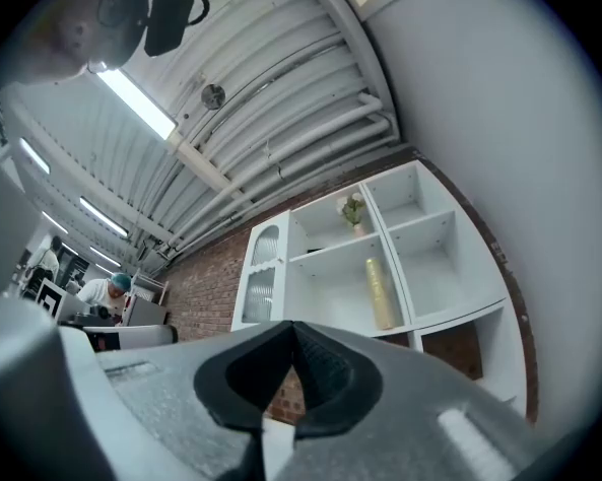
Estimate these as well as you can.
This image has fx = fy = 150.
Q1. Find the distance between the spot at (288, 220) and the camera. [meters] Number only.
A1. 0.88

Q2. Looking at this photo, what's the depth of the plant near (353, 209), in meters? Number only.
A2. 0.75

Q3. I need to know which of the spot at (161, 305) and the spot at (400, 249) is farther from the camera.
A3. spot at (161, 305)

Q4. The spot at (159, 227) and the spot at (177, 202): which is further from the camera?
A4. spot at (159, 227)

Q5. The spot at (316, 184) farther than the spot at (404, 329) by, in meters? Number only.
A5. 1.29

